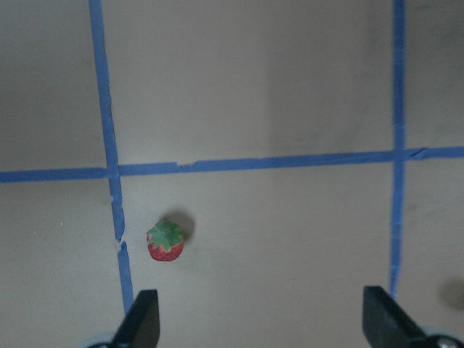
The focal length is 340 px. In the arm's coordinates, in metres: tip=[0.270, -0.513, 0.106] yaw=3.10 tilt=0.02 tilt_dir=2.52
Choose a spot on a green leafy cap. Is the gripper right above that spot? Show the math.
Green leafy cap: at (167, 233)
Going straight down, the gripper lands at: (246, 222)
Offset right in the image ~ -0.065 m
Offset up in the image ~ -0.001 m
Image right, in the arm's axes = (cos(yaw), sin(yaw)) = (cos(3.10), sin(3.10)) = (-0.999, 0.042)
Image up, in the arm's axes = (-sin(yaw), cos(yaw)) = (-0.042, -0.999)
Move = offset right * image right + offset up * image up = -0.065 * (-0.999, 0.042) + (-0.001) * (-0.042, -0.999) = (0.065, -0.002) m
Goal = tip + move = (0.270, -0.513) + (0.065, -0.002) = (0.335, -0.515) m
Distance to move = sqrt(0.065**2 + (-0.002)**2) = 0.065 m
Lined up (within 0.02 m)? 0.065 >= 0.02, so no
